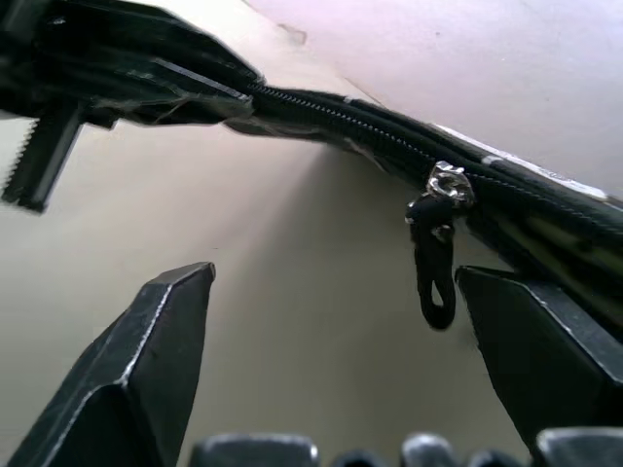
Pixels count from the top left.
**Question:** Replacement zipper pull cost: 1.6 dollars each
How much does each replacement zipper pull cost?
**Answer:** 1.6 dollars each

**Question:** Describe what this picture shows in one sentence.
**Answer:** A robot gripper with dark fingers is close to a dark zippered item with a black pull loop, lying on a pale surface.

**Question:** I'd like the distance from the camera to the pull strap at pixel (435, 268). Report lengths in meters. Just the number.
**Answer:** 0.096

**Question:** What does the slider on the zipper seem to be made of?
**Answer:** It seems to be made of shiny metal.

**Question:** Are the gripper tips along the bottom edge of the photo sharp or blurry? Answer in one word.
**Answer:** Blurry

